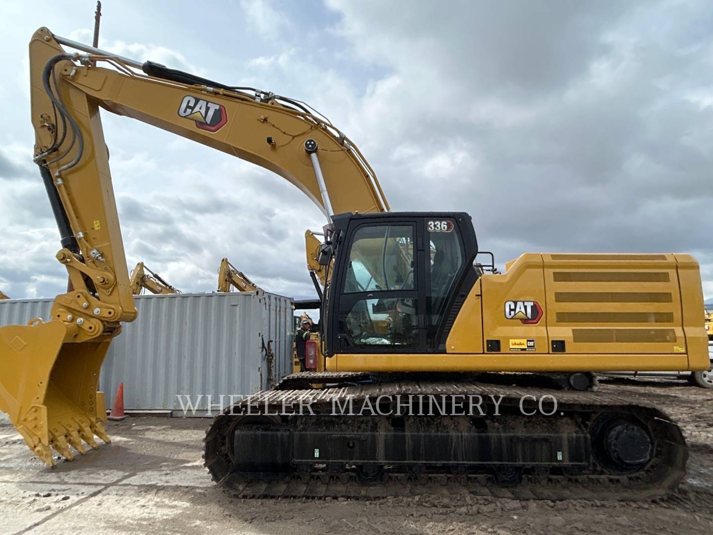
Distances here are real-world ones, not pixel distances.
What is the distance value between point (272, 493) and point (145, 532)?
3.58ft

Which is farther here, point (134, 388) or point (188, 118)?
point (134, 388)

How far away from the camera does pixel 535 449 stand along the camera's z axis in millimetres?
4367

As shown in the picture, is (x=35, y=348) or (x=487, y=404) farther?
(x=35, y=348)

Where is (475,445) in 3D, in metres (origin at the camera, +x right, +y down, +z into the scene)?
(1.10, 1.64, 4.39)

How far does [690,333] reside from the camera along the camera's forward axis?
4.37m

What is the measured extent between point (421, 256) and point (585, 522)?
2.58m

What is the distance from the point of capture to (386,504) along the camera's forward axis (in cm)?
424

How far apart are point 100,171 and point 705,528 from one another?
721 cm

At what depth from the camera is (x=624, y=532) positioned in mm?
3693

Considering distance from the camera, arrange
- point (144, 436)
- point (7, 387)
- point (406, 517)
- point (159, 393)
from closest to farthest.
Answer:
1. point (406, 517)
2. point (7, 387)
3. point (144, 436)
4. point (159, 393)

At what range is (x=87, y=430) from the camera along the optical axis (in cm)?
603

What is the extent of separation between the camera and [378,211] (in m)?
5.62

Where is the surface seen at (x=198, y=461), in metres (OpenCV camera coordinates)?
(-1.96, 2.42, 5.91)

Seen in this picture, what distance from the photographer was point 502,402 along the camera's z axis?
443 cm

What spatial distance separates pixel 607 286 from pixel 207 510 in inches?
166

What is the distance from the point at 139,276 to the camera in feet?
53.6

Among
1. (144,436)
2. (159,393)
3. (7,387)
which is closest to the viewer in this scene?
(7,387)

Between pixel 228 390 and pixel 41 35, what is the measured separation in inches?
243

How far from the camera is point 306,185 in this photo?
18.8 ft

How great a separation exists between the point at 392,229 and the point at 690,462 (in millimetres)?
4488

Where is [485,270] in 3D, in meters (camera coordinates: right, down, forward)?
(1.37, 0.03, 5.03)

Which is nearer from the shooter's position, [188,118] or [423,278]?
[423,278]
